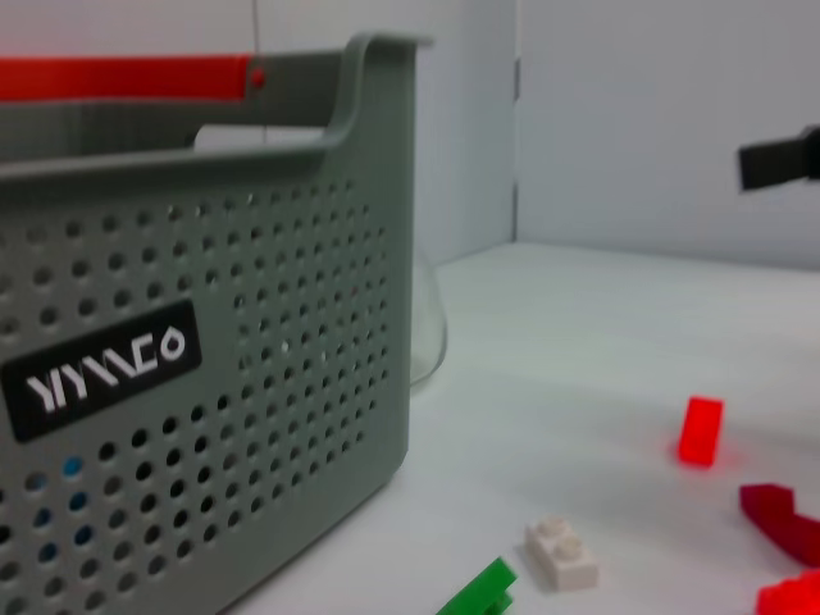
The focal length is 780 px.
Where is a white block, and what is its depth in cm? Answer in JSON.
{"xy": [561, 554], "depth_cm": 28.4}
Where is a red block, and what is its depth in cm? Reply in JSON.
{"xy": [698, 429], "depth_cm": 37.5}
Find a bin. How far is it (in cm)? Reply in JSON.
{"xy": [192, 385], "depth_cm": 23.3}
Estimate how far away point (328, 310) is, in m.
0.285
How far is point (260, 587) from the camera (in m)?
0.284
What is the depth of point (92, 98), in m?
0.448
